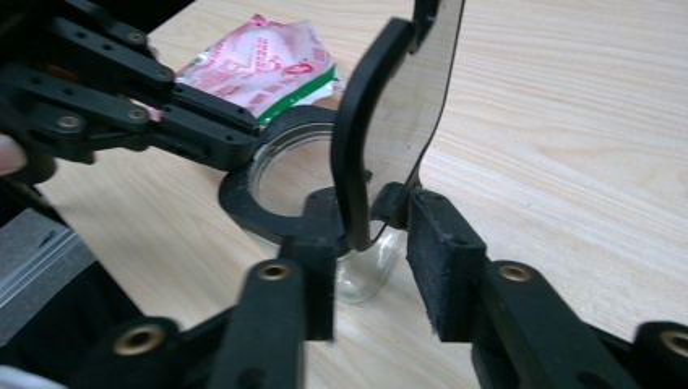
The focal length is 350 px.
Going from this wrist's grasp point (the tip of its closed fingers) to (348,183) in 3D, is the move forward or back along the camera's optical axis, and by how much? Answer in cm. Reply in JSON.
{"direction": "back", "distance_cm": 3.8}

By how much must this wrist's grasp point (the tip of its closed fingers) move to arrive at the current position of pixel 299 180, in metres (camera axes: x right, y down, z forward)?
(-0.030, -0.013, 0.060)

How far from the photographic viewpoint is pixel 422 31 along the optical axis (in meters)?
0.071

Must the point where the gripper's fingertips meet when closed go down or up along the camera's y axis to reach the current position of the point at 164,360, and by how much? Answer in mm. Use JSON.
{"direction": "down", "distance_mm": 19}

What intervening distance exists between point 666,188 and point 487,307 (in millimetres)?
215

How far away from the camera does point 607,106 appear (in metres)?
0.250

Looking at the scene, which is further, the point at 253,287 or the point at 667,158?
the point at 667,158

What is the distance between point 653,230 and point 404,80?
20.7 cm

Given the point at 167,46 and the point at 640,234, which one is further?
the point at 167,46

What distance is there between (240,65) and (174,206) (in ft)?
0.444

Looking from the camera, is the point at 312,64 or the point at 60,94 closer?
the point at 60,94

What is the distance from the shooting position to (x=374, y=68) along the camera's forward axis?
63 mm

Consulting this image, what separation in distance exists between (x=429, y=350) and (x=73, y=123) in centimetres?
19.0

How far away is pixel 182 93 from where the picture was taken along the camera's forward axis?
157mm

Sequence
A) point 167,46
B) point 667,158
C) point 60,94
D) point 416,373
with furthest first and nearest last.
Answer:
point 167,46 > point 667,158 > point 416,373 > point 60,94

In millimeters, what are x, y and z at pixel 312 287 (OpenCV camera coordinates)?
(-7, 20, 75)

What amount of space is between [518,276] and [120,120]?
0.145 m

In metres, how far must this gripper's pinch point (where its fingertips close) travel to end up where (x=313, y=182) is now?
0.068

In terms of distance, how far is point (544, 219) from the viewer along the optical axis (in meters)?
0.213

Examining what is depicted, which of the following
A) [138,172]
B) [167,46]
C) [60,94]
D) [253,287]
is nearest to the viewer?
[253,287]

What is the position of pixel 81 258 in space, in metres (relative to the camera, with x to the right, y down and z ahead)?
(-0.826, 0.203, 1.105)

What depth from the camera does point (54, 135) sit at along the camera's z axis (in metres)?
0.126

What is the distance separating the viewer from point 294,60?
28.1 cm

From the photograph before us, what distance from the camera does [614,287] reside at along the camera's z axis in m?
0.184

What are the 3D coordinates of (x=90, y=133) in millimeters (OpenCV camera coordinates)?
(-98, -23, 135)

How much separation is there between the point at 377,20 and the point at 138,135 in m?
0.305

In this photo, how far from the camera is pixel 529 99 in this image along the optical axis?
0.268m
